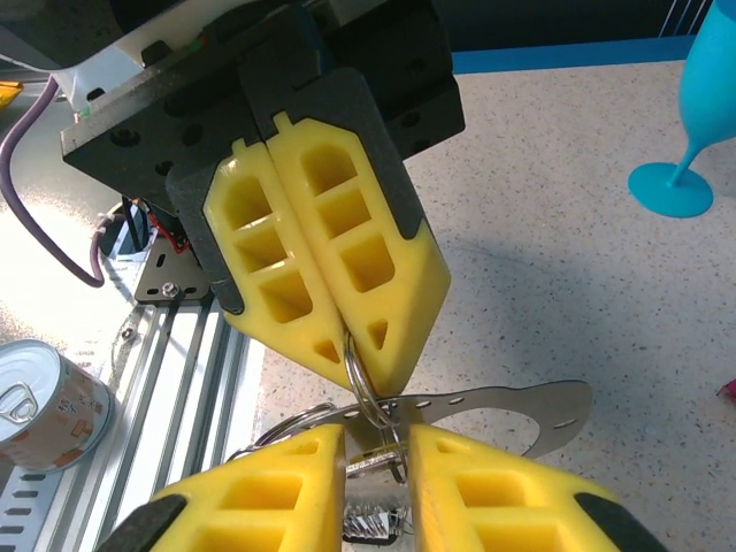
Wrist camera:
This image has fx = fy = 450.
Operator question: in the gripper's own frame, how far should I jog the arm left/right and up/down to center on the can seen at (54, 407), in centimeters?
left: 20, down: 13
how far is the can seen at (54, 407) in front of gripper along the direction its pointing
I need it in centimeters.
15
